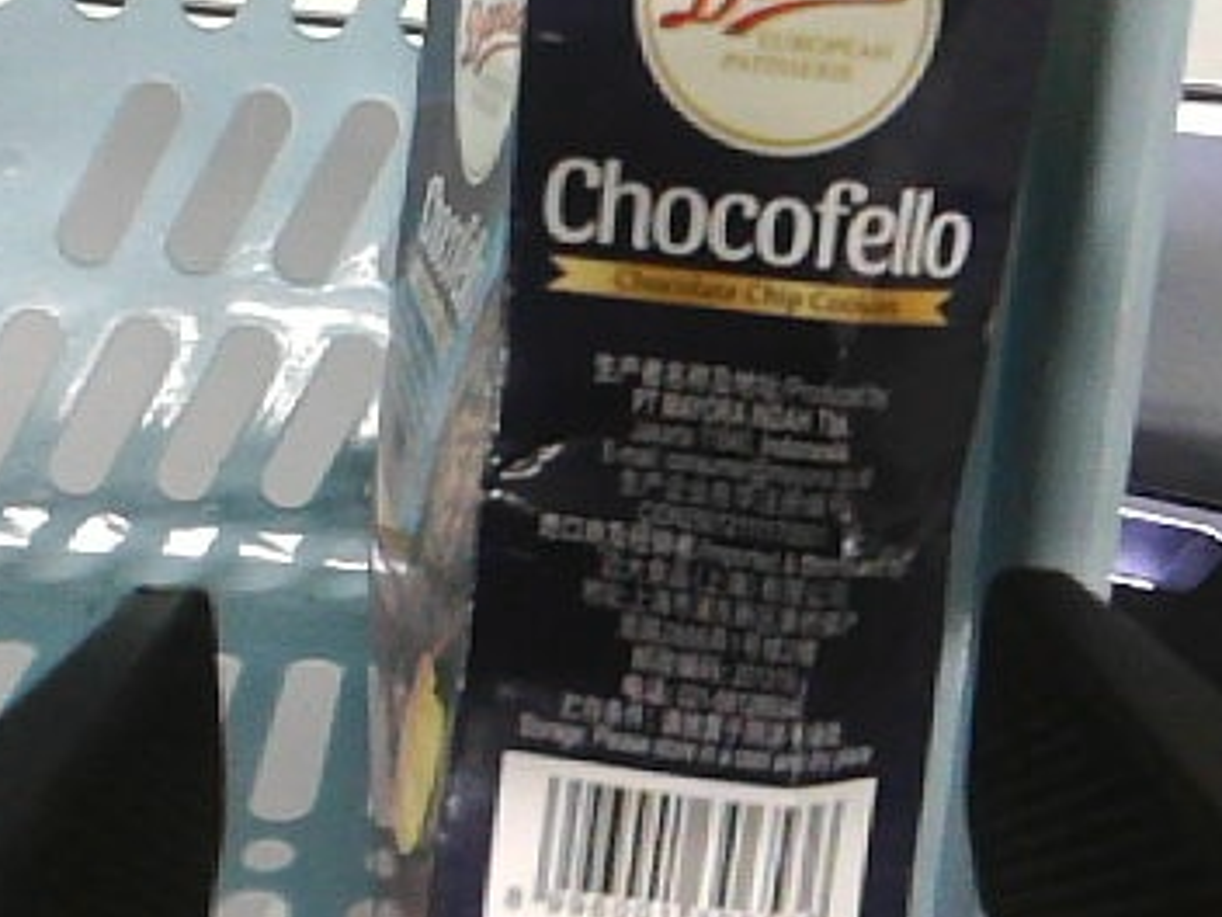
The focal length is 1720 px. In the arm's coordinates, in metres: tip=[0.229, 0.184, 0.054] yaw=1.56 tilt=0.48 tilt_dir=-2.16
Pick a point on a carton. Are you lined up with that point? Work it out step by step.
Carton: at (737, 36)
Going straight down, the gripper lands at: (654, 658)
Error right in the picture: about 0.004 m
Error up in the picture: about 0.047 m
Picture right, in the arm's axes = (cos(yaw), sin(yaw)) = (cos(1.56), sin(1.56)) = (0.011, 1.000)
Picture up, in the arm's axes = (-sin(yaw), cos(yaw)) = (-1.000, 0.011)
Move = error right * picture right + error up * picture up = 0.004 * (0.011, 1.000) + 0.047 * (-1.000, 0.011) = (-0.047, 0.005) m
New position = tip + move = (0.229, 0.184) + (-0.047, 0.005) = (0.182, 0.189) m
Length of the move = sqrt((-0.047)^2 + 0.005^2) = 0.047 m
Lined up (within 0.02 m)? 0.047 >= 0.02, so no
